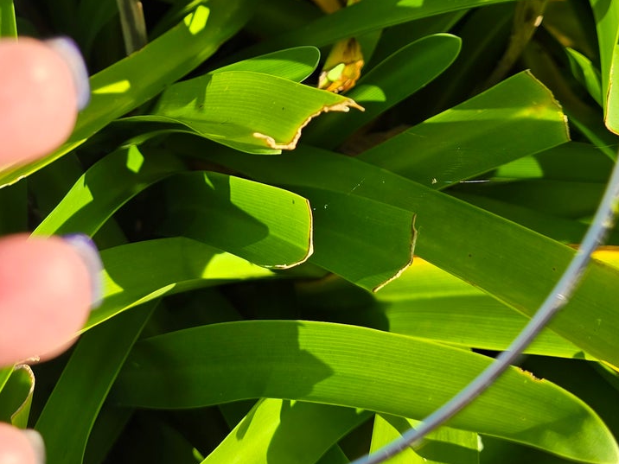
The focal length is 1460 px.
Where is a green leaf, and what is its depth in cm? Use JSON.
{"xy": [354, 382], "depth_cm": 34.9}
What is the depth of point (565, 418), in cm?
33.5
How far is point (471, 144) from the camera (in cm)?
38.1
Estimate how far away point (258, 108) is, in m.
0.35
